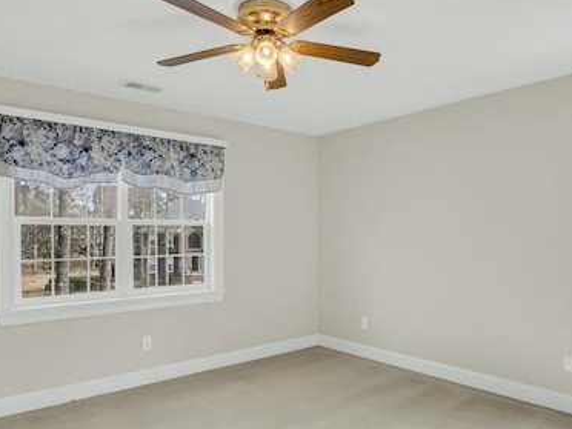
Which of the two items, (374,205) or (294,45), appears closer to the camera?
(294,45)

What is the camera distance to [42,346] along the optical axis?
3.78 m

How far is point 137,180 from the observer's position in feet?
14.1

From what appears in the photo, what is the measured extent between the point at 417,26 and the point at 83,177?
2.80 meters

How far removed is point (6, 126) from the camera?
3.69 m

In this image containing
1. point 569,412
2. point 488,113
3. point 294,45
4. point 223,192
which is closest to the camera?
point 294,45

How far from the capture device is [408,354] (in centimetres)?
442

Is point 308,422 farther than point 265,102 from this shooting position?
No

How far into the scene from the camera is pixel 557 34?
8.89ft

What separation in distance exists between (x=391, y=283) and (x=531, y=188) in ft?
5.47

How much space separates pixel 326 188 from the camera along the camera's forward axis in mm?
5444

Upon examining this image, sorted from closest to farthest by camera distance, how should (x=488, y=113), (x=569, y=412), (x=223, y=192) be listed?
(x=569, y=412), (x=488, y=113), (x=223, y=192)

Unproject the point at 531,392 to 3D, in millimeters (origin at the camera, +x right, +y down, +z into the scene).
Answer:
(1902, 1381, 3406)

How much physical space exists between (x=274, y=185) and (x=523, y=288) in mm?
2740

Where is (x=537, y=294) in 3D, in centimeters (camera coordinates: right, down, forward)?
(194, 61, 343)

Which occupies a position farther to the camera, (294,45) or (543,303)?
(543,303)

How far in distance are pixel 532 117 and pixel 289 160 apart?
2596 millimetres

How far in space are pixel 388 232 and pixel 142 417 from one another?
8.91 feet

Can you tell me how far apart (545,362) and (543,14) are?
2432 millimetres

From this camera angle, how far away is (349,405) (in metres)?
3.55

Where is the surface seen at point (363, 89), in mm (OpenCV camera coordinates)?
(638, -995, 3834)

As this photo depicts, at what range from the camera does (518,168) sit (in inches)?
141

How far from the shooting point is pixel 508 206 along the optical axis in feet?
12.0
